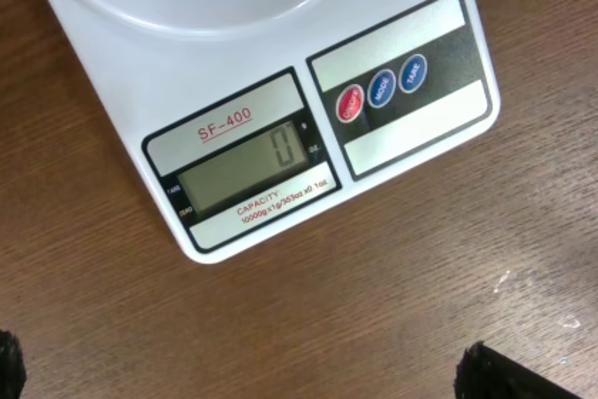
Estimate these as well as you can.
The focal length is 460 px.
teleop check: sideways distance from claw to the small display @ (268, 157) (cm)? No need to be exact.
Answer: 1 cm to the right
I need to line up with the blue MODE button @ (413, 71). How far sideways?
(A) 7 cm to the left (B) 7 cm to the right
Answer: B
Advance the TCP 5 cm along its approach direction: would it remain short of the small display @ (268, 157)?
(A) No (B) Yes
Answer: B
Starting from the current fingertip position, how should the arm move in the gripper frame to reach the scale @ (286, 61)?
(A) 2 cm to the right; 4 cm up; 12 cm forward (B) 2 cm to the right; 4 cm down; 12 cm forward
Answer: A
